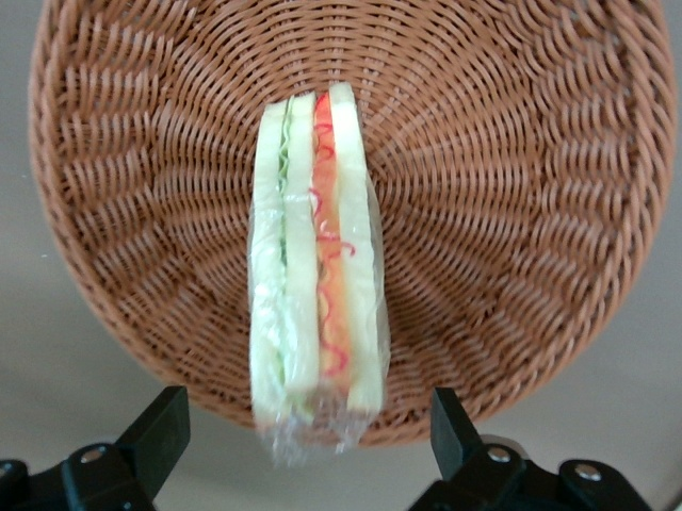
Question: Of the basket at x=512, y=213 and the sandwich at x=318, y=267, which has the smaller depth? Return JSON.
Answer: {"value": "sandwich"}

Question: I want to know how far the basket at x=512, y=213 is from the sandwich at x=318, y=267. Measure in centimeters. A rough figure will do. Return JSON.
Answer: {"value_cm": 13}

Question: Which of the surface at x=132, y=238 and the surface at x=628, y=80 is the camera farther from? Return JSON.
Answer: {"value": "surface at x=132, y=238"}

